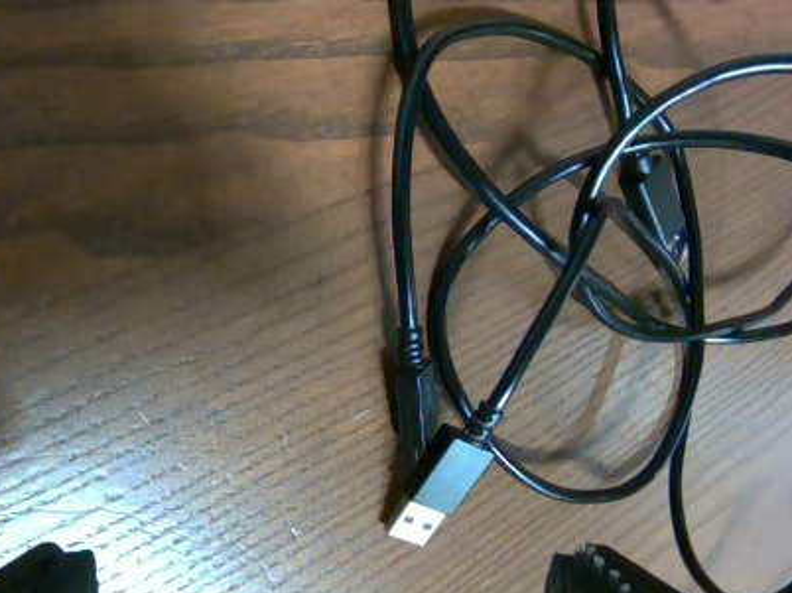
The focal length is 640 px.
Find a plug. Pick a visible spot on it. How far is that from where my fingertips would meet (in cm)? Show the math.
Where the fingertips would meet: at (319, 582), depth ≈ 9.5 cm
Plug: at (446, 473), depth ≈ 16.6 cm
Ahead = object depth - fingertip depth = 16.6 - 9.5 = 7.1 cm
Right of the fingertips ≈ 3.2 cm
Down from the fingertips ≈ -0.3 cm
Straight-line distance = √(ahead² + right² + down²) = √(7.1² + 3.2² + (-0.3)²) = 7.8 cm
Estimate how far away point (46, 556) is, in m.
0.09
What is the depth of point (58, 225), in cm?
11.9
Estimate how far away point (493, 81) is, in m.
0.17
